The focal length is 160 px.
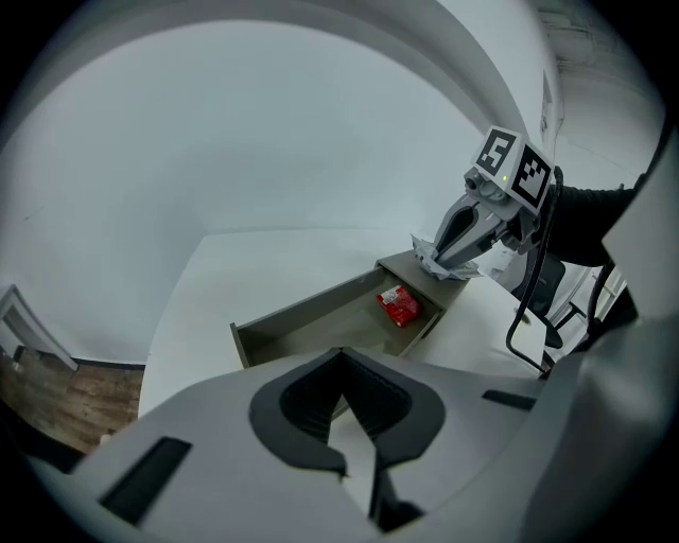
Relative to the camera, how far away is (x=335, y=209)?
0.48 metres

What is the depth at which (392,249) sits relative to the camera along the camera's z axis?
44.7 cm

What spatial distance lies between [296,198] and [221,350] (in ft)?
1.28

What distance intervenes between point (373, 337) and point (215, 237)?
1.439 feet

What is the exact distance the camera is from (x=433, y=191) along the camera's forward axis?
577 millimetres

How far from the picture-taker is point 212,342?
0.16 metres

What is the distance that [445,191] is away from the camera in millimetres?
601

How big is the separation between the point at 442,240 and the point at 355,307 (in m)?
0.16

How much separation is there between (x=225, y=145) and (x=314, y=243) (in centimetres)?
32.4

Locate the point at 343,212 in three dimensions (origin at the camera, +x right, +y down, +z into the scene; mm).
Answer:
(10, -185, 491)

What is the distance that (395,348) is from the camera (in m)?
0.19

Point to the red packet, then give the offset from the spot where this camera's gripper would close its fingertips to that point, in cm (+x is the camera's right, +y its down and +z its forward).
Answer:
(401,305), offset (8.4, -0.1, 11.8)

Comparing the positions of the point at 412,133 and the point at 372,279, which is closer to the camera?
the point at 372,279

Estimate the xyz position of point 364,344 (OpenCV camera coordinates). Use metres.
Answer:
(0.030, 0.090, 0.184)

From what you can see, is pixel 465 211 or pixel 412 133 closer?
pixel 465 211

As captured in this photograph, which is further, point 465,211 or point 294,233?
point 294,233

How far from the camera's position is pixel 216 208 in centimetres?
33.6

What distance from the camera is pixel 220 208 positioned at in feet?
1.11
